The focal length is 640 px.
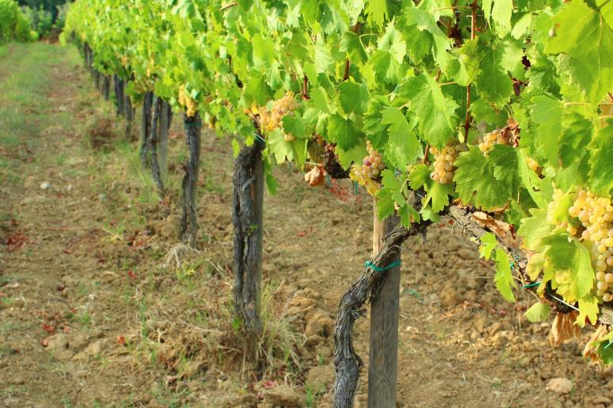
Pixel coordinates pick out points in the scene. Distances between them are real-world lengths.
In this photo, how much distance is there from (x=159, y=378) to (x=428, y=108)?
3089 millimetres

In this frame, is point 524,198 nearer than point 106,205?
Yes

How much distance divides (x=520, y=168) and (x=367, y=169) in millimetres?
863

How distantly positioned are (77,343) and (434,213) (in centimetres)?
334

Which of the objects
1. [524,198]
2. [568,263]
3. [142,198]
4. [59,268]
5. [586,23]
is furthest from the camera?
[142,198]

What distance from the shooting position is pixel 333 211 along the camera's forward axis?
22.6 feet

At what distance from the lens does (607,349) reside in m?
1.36

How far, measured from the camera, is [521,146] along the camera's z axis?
4.73ft

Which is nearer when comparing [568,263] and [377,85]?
[568,263]

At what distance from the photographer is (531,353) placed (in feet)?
13.9

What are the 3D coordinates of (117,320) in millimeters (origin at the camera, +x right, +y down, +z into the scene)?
(-1401, 868, 4830)

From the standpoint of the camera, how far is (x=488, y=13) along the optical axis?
54.7 inches

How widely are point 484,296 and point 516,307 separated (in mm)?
273

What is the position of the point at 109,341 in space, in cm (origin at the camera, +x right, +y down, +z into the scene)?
(-137, 96, 452)

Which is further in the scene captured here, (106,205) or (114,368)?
(106,205)

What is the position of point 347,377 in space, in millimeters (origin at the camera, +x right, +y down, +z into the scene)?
(170, 709, 2614)

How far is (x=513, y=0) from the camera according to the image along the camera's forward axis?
1441 millimetres

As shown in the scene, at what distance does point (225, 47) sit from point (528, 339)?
2.80m

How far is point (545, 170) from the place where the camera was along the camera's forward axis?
1.35 metres

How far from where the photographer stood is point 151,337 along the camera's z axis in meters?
4.42

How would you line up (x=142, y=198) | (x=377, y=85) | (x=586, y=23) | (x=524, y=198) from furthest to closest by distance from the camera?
(x=142, y=198), (x=377, y=85), (x=524, y=198), (x=586, y=23)

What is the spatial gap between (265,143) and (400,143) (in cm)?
231

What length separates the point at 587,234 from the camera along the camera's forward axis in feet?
4.12
